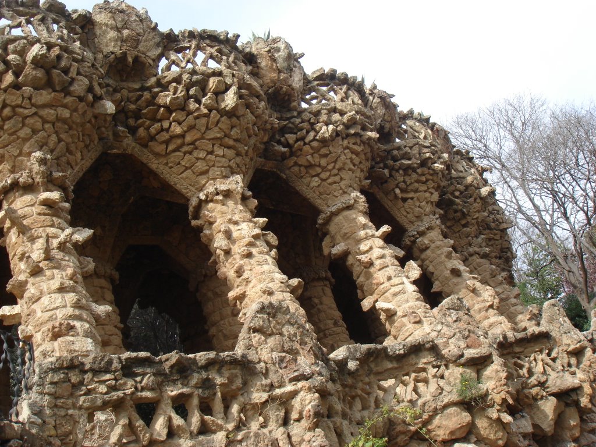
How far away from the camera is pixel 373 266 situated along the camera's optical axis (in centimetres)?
766

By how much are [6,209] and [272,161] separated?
391 cm

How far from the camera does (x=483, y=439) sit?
17.4 ft

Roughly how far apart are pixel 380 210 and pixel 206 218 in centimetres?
401

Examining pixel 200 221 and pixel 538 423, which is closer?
pixel 538 423

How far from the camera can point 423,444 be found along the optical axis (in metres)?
5.16

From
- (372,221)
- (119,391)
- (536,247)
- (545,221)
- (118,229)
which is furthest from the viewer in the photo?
(536,247)

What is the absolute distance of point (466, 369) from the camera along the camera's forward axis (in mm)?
5586

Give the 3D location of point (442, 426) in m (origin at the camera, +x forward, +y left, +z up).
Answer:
(5.19, -1.16, -1.63)

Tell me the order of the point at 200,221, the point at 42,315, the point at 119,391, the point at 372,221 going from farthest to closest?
the point at 372,221 → the point at 200,221 → the point at 42,315 → the point at 119,391

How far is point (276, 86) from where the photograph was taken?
8781mm

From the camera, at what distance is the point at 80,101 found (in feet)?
21.3

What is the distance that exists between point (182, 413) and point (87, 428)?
208 cm

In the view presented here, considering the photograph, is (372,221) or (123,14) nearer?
(123,14)

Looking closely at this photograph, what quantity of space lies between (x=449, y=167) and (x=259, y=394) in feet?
27.5

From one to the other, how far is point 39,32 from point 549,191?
11084 millimetres

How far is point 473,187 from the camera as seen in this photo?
11.8 m

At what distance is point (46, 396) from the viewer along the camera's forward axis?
3.44 metres

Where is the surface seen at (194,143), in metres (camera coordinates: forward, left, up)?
(7.47, 1.20, 0.93)

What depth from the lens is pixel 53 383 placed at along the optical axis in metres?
3.51

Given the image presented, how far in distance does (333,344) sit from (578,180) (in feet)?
25.1

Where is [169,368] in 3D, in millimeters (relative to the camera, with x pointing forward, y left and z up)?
(3992, 794, -899)

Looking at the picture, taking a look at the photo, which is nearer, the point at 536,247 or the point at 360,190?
the point at 360,190
